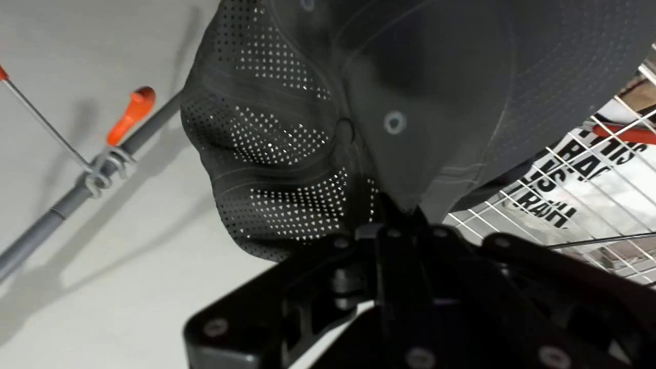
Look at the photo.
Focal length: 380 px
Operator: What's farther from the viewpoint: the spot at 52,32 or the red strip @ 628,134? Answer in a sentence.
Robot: Of the spot at 52,32 and the red strip @ 628,134, the one with the larger depth is the spot at 52,32.
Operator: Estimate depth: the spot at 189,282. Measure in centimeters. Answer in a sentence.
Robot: In camera coordinates, the spot at 189,282 has a depth of 75.5 centimeters.
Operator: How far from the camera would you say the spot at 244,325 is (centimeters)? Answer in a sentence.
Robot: In camera coordinates, the spot at 244,325 has a depth of 8.6 centimeters.
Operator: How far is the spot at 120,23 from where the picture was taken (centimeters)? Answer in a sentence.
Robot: Relative to the camera, the spot at 120,23 sits at a depth of 113.0 centimeters.
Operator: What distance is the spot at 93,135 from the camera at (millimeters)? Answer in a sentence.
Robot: The range from the camera to the spot at 93,135 is 869 millimeters.
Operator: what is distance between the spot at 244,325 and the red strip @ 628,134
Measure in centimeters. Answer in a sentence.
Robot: The straight-line distance between the spot at 244,325 and the red strip @ 628,134 is 79.8 centimeters.
